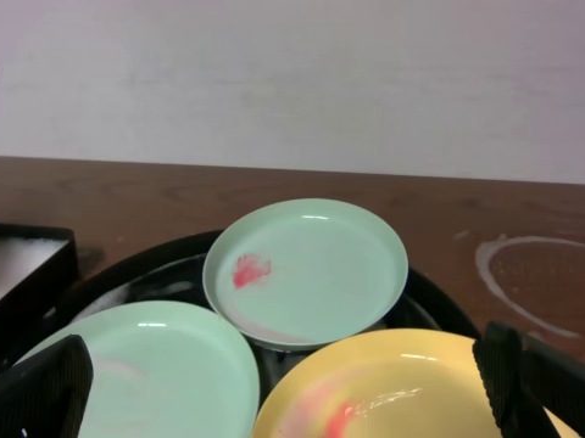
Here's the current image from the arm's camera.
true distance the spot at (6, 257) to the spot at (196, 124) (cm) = 34
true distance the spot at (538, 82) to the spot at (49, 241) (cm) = 61
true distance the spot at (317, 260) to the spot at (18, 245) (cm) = 32
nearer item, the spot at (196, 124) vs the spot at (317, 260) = spot at (317, 260)
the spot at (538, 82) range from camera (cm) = 51
